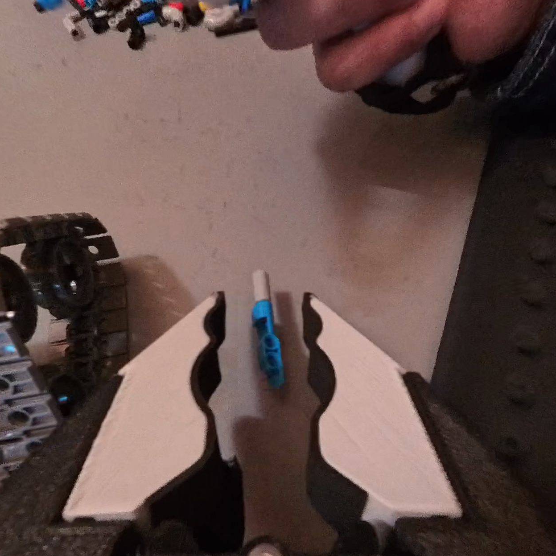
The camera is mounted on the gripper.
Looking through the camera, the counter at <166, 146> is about 23.2cm away.
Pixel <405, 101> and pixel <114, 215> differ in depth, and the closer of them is pixel <405, 101>.
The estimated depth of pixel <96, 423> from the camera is 7.4cm.
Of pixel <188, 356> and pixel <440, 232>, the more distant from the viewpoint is pixel <440, 232>.
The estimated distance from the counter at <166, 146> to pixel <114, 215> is 5.6cm.
